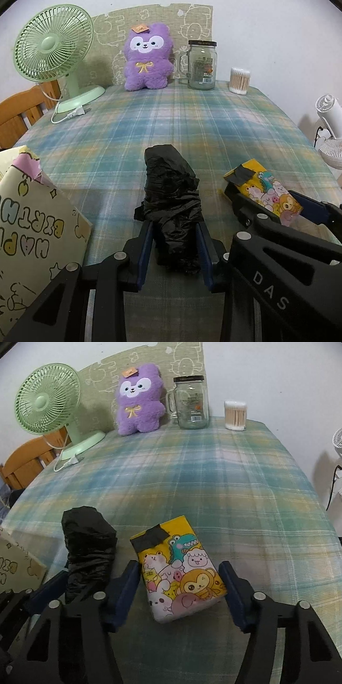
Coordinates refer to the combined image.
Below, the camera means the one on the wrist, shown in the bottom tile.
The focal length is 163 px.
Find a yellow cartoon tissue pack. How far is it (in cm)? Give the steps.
Pixel: (178, 571)
Opposite edges: (144, 582), (208, 555)
Span in pixels = √((208 - 144)² + (582 - 555)²) = 69 px
True span ≈ 4.8 cm
Distance = focal length × true span / span in pixels = 163 × 4.8 / 69 = 11.3 cm
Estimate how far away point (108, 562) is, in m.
0.133
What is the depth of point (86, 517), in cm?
13.2
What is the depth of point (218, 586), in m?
0.096
